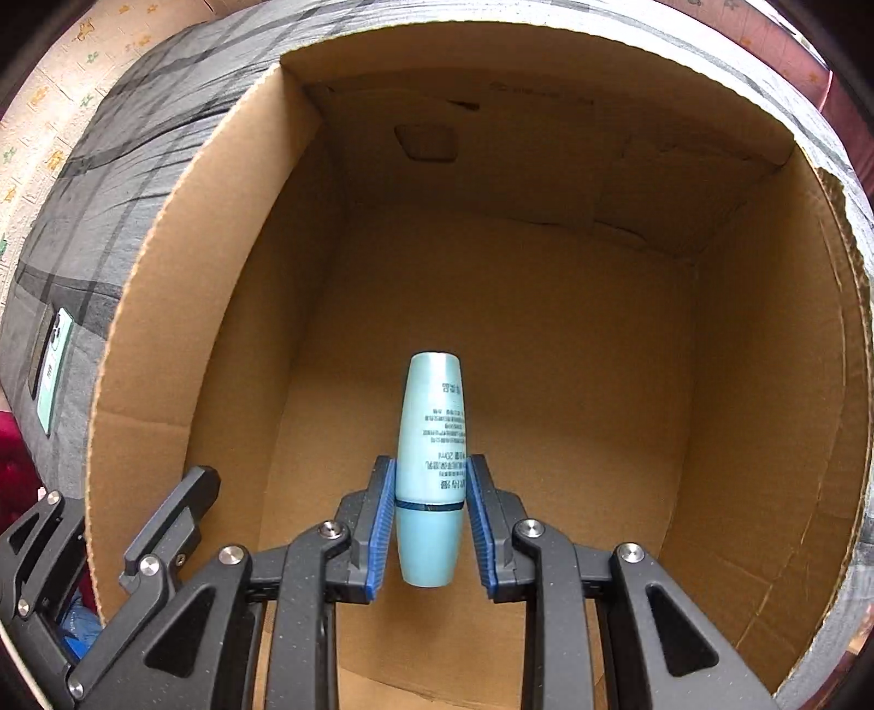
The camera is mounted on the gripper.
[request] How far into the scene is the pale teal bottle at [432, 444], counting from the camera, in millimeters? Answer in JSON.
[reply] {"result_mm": 112}
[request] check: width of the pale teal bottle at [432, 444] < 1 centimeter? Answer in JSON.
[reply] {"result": false}
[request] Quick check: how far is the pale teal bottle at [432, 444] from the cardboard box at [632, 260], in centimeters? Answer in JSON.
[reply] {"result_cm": 14.6}
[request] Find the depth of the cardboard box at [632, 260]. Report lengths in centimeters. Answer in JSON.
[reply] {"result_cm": 15.2}
